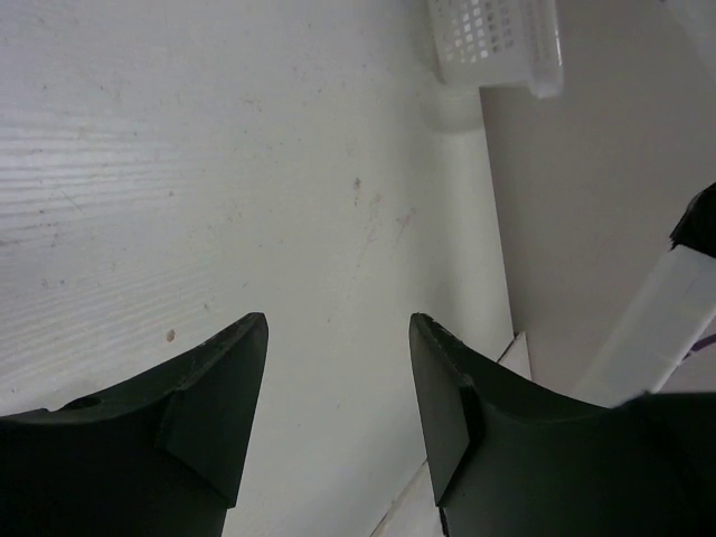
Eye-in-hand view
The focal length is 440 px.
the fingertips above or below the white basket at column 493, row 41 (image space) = below
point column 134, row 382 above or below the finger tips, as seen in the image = below
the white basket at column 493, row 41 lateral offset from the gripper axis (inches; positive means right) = +6.1
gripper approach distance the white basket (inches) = 15.5
